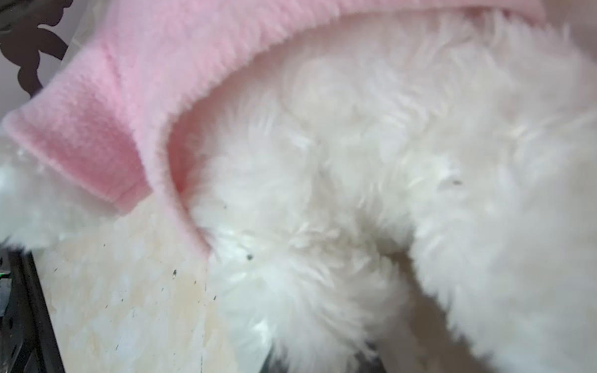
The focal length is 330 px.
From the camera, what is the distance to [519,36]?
60 mm

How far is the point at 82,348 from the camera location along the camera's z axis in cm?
26.4

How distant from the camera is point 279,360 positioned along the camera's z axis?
82 millimetres

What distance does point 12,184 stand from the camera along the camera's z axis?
93mm

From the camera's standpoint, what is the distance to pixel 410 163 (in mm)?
70

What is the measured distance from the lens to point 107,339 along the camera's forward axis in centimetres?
24.4

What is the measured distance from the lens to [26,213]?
0.096m

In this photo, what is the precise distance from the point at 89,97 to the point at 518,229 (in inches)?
4.35

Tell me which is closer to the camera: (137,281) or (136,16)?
(136,16)

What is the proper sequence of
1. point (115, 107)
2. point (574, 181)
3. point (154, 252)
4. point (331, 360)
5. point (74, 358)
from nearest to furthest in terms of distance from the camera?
point (574, 181)
point (331, 360)
point (115, 107)
point (154, 252)
point (74, 358)

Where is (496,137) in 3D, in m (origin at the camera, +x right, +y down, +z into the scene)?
(0.037, -0.009, 0.060)

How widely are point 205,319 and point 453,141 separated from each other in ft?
0.533

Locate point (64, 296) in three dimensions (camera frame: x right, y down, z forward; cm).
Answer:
(-19.8, 8.6, 30.7)

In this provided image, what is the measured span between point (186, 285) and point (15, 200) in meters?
0.120

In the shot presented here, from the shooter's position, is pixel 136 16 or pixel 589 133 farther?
pixel 136 16

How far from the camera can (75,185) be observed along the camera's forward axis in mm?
98

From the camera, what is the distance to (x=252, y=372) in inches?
3.36

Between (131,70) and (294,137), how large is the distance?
0.151 ft

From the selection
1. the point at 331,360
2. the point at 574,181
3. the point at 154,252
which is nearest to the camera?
the point at 574,181

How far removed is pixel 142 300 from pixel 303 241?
18.8 cm

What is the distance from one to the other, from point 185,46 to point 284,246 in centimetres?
4.7

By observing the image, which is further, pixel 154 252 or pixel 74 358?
pixel 74 358

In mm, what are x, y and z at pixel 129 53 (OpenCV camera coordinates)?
(-42, -32, 86)
